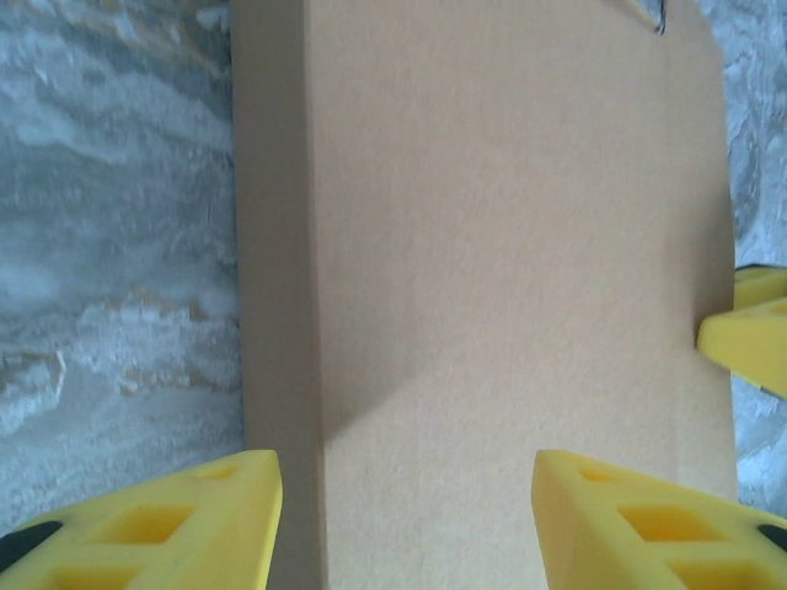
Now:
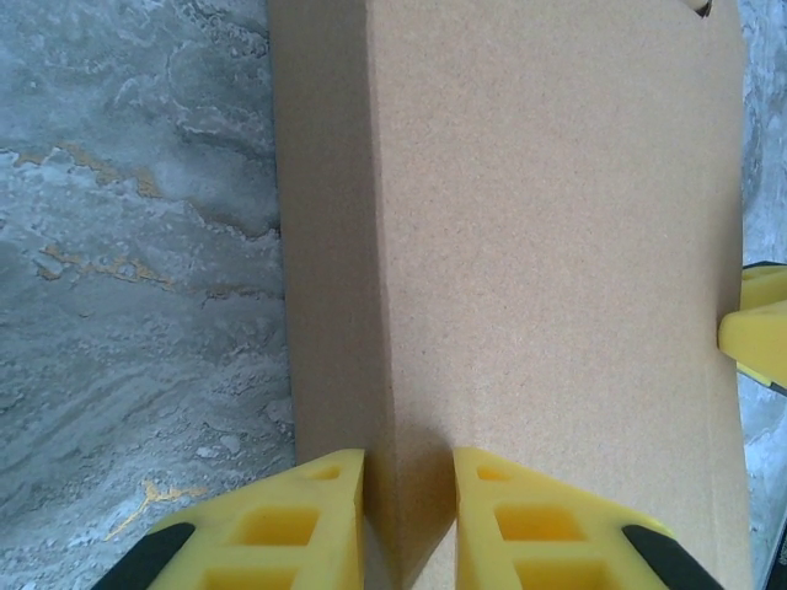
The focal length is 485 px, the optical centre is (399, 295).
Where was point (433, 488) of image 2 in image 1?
moved
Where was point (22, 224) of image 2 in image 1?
[108, 357]
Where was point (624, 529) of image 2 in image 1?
on the gripper
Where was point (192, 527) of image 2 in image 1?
on the gripper
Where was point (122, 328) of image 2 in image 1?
[181, 426]
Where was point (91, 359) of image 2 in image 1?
[159, 452]
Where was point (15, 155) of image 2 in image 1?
[101, 306]
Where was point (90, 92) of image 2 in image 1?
[152, 247]
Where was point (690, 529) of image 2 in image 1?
hidden
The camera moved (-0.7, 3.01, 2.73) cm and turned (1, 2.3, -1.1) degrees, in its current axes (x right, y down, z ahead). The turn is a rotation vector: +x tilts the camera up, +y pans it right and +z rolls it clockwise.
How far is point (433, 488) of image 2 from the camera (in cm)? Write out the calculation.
Same point in image 1: it moved, so can't triangulate
Depth by eye: about 9.2 cm
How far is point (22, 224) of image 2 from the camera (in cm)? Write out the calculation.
Same point in image 1: (108, 357)
Lens distortion: small
Without the rotation = (108, 357) rotated by (-1, -2.3, 1.1) degrees = (79, 361)
Disparity in y = 361 - 224 = 137 px
Pixels from centre = 361 - 295 = 66 px
Depth = (focal length * move down - pixels from centre * move ahead) / disparity = (485 * 3.01 - 66 * 2.73) / 137 = (1459.85 - 180.18) / 137 = 1279.67 / 137 = 9.3 cm
